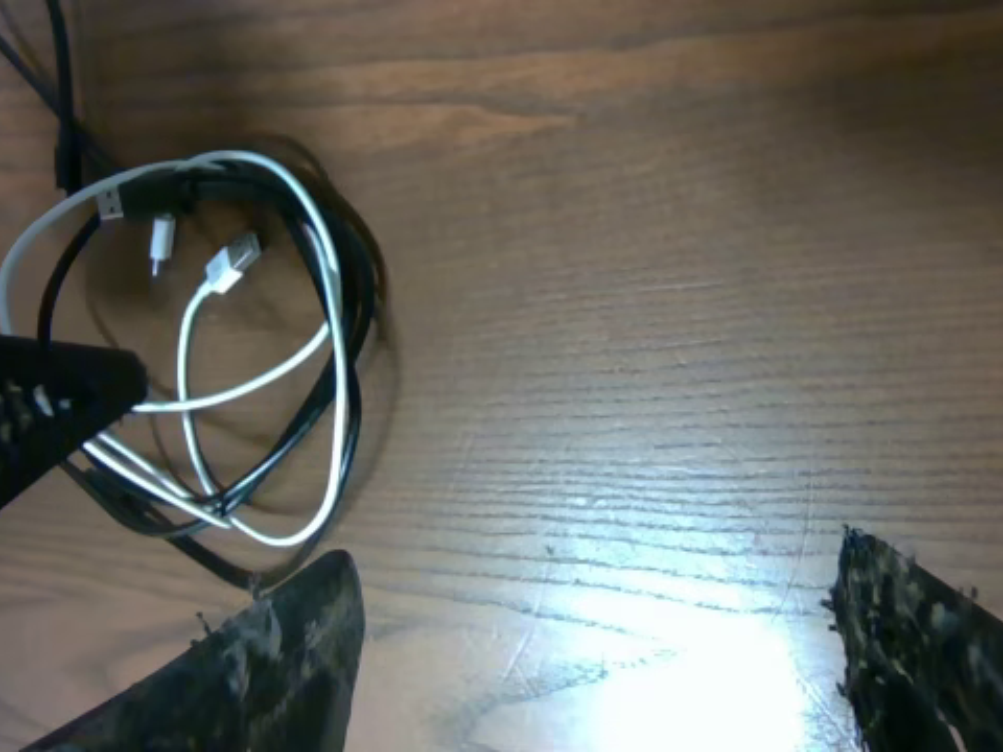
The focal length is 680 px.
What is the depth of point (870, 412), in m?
0.206
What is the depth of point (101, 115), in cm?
27.9
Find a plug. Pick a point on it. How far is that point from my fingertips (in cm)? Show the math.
Where the fingertips would meet: at (579, 622), depth ~ 9.5 cm
Plug: at (237, 257), depth ~ 26.2 cm
Ahead = object depth - fingertip depth = 26.2 - 9.5 = 16.7 cm
Right of the fingertips ~ -13.3 cm
Down from the fingertips ~ -7.9 cm
Distance = sqrt(ahead**2 + right**2 + down**2) = sqrt(16.7**2 + (-13.3)**2 + (-7.9)**2) = 22.8 cm
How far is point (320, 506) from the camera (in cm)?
27.1
